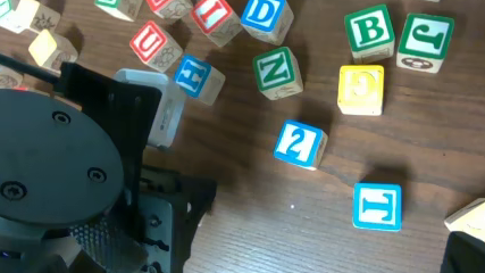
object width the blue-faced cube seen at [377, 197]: 29 mm.
